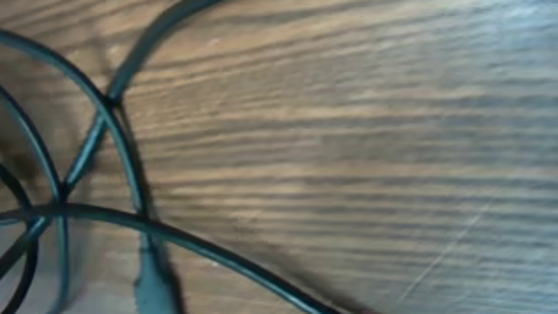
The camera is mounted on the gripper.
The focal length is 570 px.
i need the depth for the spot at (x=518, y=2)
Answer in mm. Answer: 118
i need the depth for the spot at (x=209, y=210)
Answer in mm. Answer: 187
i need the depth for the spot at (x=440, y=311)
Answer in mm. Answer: 150
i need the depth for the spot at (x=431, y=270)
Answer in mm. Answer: 148
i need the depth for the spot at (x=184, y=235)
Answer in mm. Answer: 192
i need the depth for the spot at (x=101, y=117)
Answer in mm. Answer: 199
